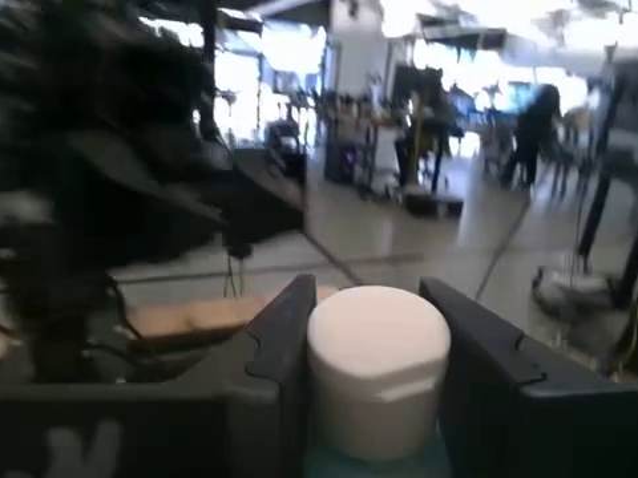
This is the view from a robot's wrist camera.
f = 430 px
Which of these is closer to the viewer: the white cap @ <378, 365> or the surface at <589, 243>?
white cap @ <378, 365>
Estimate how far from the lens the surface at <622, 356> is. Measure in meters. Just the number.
2.10
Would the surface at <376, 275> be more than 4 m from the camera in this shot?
No.
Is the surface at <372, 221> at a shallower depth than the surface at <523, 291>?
No.
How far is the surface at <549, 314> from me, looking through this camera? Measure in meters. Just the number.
2.58
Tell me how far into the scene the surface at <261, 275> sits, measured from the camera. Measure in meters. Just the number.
2.81
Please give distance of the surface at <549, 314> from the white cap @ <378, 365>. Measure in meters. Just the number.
2.91
